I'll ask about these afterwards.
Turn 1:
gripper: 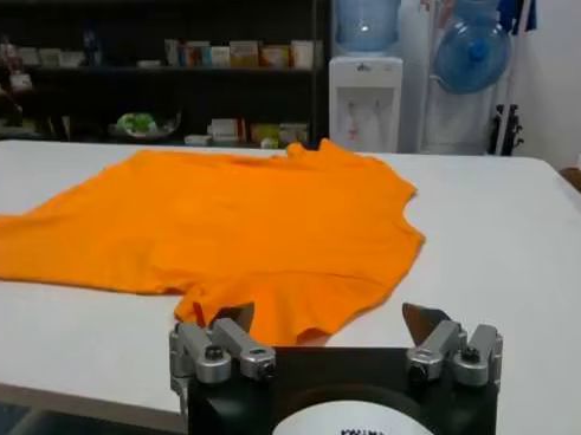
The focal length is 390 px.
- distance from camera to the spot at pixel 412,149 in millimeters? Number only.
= 2017
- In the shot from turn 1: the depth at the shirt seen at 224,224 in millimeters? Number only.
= 514
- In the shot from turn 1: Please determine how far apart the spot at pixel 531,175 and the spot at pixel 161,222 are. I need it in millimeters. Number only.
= 580
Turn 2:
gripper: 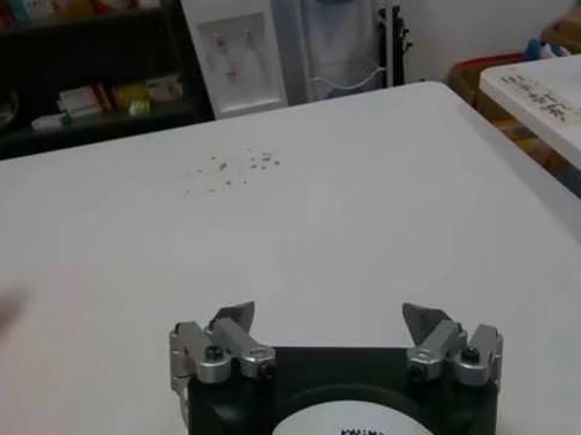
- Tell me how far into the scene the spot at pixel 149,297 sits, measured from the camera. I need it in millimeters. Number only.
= 334
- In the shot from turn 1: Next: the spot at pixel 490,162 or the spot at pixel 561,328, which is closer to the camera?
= spot at pixel 561,328
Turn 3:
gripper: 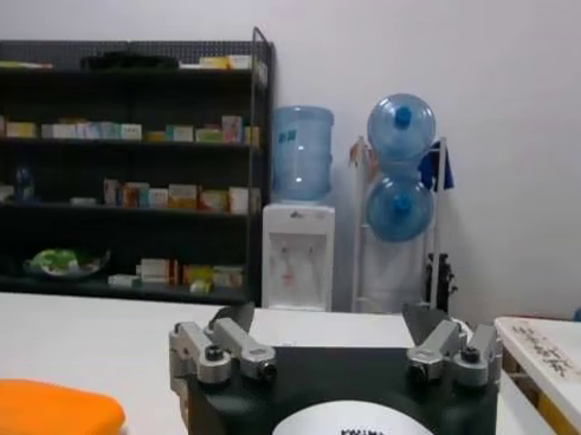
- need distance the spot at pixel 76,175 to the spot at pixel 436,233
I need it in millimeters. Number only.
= 1860
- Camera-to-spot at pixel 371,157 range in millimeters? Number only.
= 1639
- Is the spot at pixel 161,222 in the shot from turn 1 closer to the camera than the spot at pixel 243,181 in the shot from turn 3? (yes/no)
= Yes
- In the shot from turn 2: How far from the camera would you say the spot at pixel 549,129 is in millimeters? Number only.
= 353
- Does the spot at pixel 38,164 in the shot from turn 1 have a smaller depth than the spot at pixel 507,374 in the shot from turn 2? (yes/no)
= No
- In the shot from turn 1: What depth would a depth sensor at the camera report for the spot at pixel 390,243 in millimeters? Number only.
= 451
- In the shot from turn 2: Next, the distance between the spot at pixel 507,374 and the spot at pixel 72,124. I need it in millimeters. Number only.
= 1875
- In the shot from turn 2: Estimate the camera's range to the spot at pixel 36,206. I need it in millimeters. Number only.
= 490
